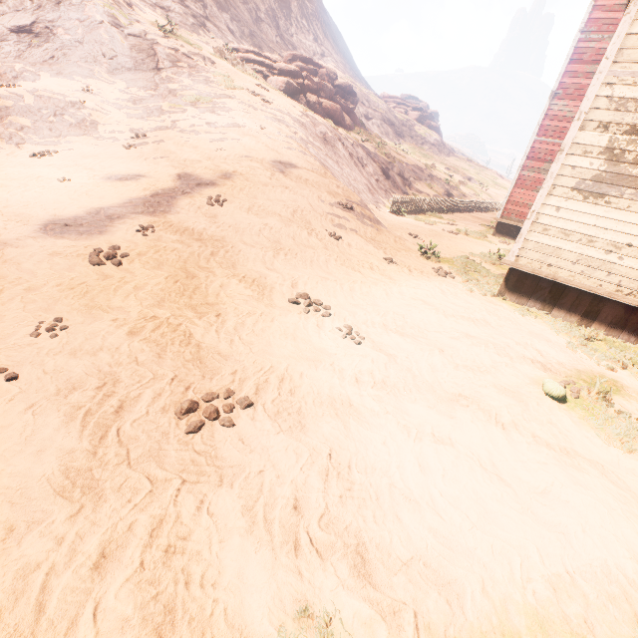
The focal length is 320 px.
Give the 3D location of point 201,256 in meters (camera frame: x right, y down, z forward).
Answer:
(-2.49, -1.32, 6.77)

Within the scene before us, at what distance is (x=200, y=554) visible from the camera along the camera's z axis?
7.40ft

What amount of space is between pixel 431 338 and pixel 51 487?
18.0 ft

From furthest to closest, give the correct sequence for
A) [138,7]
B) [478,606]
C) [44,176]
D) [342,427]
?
[138,7]
[44,176]
[342,427]
[478,606]

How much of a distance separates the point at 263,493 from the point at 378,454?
4.20 ft

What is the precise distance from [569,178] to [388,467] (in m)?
7.86

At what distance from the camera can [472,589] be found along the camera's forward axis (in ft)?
8.02

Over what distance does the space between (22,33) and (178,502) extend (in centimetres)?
2442

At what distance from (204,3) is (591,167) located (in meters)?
37.7

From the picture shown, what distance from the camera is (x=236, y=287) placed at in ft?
19.6

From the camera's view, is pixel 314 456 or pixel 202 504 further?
pixel 314 456

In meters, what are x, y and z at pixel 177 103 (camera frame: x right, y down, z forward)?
(-6.70, -10.25, 15.16)

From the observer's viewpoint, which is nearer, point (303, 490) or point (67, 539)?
point (67, 539)

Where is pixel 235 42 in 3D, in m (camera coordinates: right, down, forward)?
(-7.81, -25.96, 29.94)

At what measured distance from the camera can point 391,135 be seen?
48.4 metres

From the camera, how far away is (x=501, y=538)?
9.37 feet

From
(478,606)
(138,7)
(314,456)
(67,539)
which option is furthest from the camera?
(138,7)

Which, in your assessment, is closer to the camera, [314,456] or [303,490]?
[303,490]

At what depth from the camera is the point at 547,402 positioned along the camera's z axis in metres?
4.84

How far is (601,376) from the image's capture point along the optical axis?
5883mm

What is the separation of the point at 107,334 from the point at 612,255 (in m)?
9.94

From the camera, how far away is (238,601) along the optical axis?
2066 millimetres

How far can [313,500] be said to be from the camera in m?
2.79
